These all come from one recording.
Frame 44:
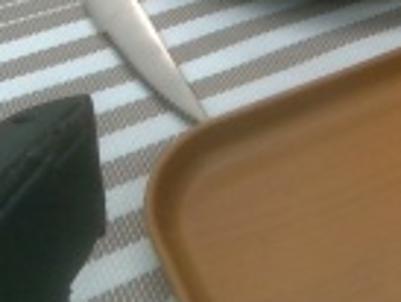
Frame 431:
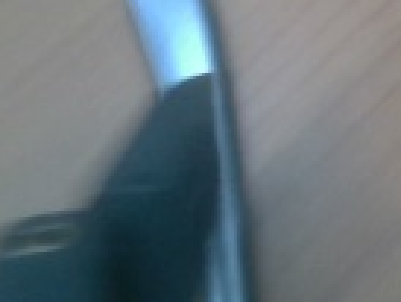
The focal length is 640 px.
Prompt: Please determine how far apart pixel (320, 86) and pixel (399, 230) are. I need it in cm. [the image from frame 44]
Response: 5.8

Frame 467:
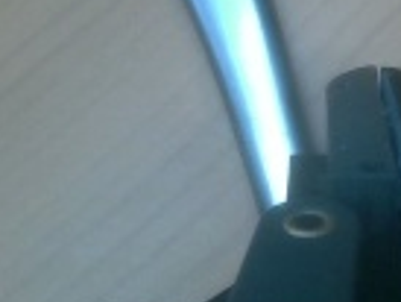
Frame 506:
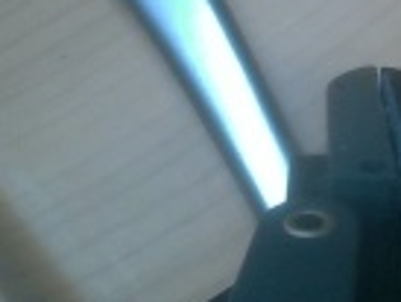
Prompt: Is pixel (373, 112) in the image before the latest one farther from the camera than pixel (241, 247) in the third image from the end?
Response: No.

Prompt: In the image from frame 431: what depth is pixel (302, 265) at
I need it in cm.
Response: 12.9

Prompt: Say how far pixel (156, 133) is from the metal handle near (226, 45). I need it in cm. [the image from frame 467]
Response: 2.0

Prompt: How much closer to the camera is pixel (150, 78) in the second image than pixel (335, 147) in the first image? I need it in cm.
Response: 7.0

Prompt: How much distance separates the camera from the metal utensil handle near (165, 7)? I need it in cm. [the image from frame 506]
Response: 11.4

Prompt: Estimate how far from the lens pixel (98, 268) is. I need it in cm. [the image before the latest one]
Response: 11.3

